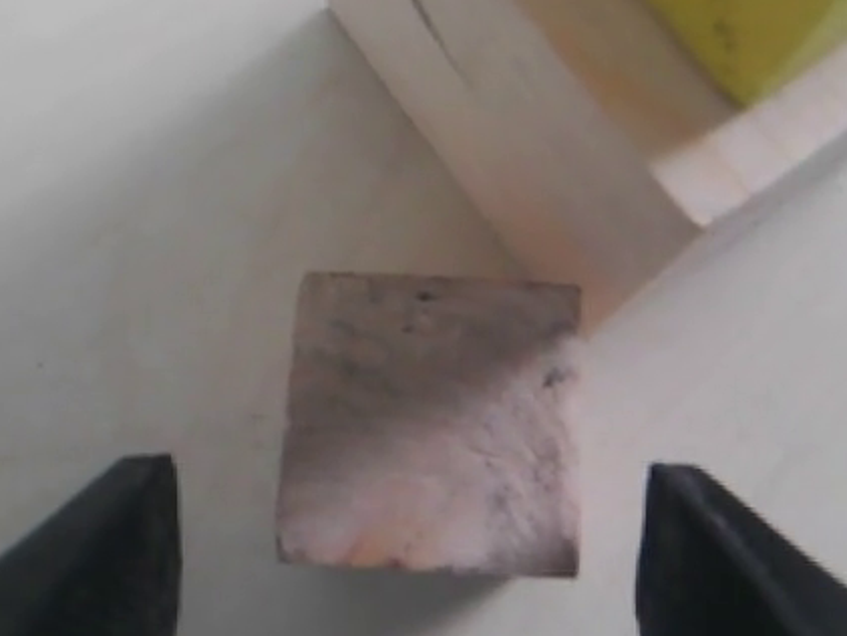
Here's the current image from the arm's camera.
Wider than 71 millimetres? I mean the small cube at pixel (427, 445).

No

